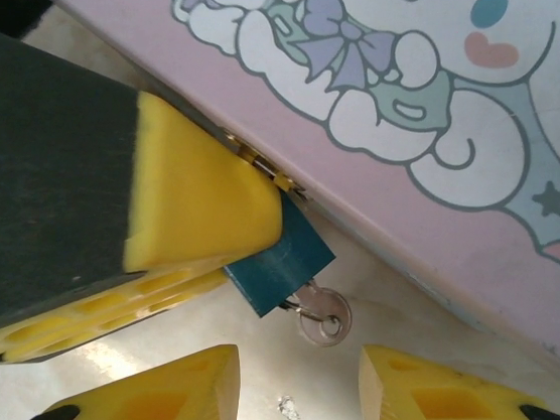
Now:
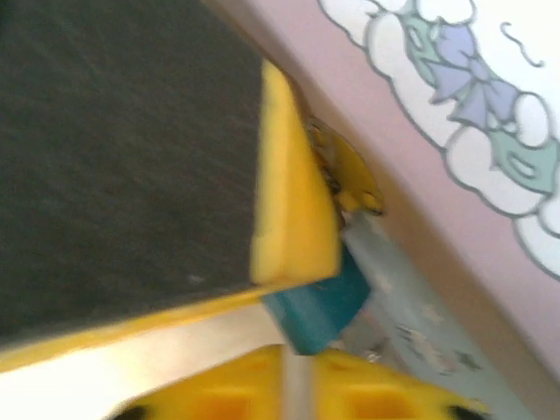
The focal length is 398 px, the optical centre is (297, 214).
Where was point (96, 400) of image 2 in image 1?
[121, 349]
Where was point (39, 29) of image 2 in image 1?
out of view
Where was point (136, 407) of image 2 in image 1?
on the gripper
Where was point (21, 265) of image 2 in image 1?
out of view
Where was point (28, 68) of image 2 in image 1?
out of view
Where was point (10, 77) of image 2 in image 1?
out of view
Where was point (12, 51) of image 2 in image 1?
out of view
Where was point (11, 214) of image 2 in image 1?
out of view
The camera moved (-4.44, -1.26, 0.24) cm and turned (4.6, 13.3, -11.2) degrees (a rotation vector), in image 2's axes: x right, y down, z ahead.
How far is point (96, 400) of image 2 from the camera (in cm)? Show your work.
In image 1: (121, 349)
Lens distortion: small
Without the rotation = (121, 349) rotated by (-4.6, -13.3, 11.2) degrees = (-45, 356)
Disparity in x = -45 − 96 = -141 px
Pixels from centre = -45 − 297 = -342 px
Depth = (focal length × move right − pixels from centre × move ahead) ÷ disparity = (398 × (-4.44) − (-342) × 0.24) ÷ (-141) = (-1767.12 − (-82.08)) ÷ (-141) = -1685.04 ÷ (-141) = 12.0 cm
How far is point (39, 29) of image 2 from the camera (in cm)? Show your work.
In image 1: out of view, so can't triangulate
Depth ≈ 3.9 cm
